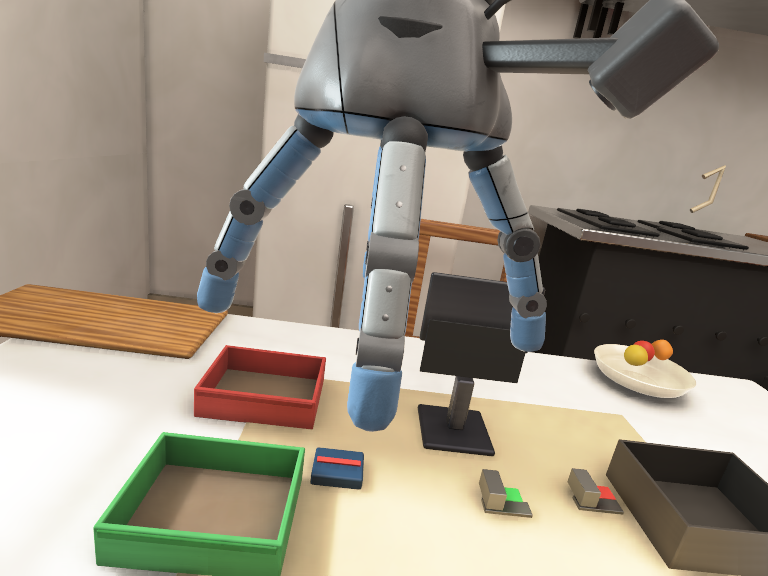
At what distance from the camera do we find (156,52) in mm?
2276

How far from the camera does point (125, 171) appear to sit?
2.246m

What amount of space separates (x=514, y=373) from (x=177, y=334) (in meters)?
0.565

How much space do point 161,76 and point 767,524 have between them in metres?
2.755

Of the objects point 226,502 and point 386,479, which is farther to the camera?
point 386,479

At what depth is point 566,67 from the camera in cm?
13.2

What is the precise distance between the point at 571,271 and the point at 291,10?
62.01 inches

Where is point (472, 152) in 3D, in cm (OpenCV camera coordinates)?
(3.6, -5.5, 18.2)

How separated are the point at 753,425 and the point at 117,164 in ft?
8.270

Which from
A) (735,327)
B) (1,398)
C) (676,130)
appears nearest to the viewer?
(1,398)

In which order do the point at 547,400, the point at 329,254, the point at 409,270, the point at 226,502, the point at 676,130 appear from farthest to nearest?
the point at 676,130
the point at 329,254
the point at 547,400
the point at 226,502
the point at 409,270

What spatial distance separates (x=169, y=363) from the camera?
718 millimetres

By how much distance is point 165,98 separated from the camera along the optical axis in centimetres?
234.5

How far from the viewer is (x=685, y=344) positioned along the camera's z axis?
206.1 cm

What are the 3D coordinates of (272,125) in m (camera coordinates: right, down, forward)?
(-0.408, -0.594, 1.644)

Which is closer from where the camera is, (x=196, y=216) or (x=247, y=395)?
(x=247, y=395)

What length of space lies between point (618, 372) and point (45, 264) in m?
2.009

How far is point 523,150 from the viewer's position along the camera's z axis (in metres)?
2.451

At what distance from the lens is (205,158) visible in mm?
2443

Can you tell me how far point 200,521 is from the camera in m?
0.445

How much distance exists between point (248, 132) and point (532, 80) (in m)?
1.519

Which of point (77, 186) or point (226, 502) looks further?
point (77, 186)

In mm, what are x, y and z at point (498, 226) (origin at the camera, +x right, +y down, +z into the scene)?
(49, -26, 192)
